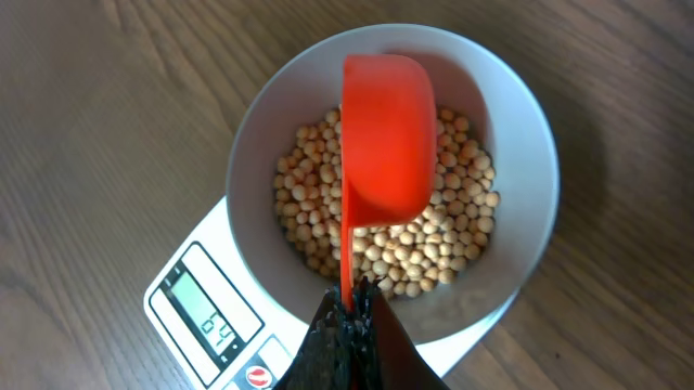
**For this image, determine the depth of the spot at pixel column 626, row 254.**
174 millimetres

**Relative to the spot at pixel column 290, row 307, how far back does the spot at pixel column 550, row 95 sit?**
69 millimetres

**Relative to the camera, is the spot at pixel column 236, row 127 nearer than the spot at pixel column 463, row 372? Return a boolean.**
false

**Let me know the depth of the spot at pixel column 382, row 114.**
108 millimetres

